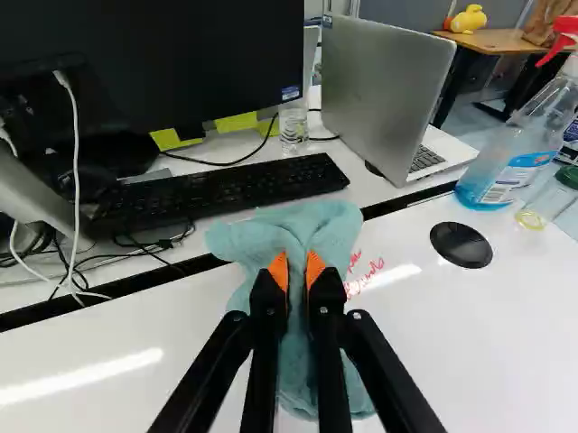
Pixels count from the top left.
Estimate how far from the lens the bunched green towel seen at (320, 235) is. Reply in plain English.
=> The bunched green towel seen at (320, 235) sits about 17.7 cm away.
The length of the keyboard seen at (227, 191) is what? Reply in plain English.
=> 42.5 cm, roughly.
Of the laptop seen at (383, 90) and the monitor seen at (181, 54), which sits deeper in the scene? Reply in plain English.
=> The laptop.
